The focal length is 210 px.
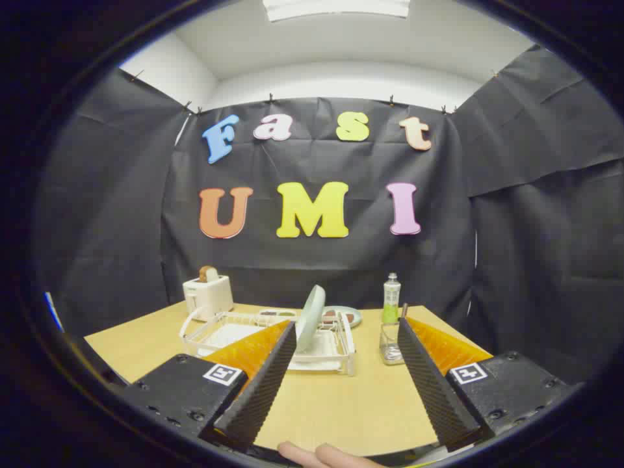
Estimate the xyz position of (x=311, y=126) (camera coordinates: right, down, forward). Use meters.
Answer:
(-0.029, -0.702, 1.048)

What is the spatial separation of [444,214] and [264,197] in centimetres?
93.4

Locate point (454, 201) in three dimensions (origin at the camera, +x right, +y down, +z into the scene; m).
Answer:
(0.749, -0.212, 0.921)

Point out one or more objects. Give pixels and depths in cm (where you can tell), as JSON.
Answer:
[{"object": "small clear basket", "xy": [391, 344]}, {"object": "wooden table", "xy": [329, 403]}, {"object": "pale green plate", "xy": [309, 317]}, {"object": "white dish rack", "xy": [333, 348], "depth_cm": 49.0}, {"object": "white toaster", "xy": [208, 296], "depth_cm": 63.8}, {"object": "thin handle", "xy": [405, 311]}]

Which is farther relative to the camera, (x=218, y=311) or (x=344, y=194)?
(x=344, y=194)

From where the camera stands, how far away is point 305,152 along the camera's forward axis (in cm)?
103.9

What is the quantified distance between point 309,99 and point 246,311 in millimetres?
1394

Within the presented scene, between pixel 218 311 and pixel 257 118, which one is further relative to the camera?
pixel 257 118

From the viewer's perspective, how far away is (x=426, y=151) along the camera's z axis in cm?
98.1

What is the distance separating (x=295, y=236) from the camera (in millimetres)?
1008

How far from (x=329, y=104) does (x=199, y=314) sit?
1408 mm

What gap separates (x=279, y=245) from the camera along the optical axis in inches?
39.65

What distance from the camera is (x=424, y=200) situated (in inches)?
37.37

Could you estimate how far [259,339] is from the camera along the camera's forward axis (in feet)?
0.364

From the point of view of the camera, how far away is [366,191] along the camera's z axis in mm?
1003

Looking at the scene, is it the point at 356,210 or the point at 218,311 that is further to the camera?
the point at 356,210

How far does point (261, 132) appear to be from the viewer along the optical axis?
105.2cm

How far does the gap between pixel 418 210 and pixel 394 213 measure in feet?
0.423
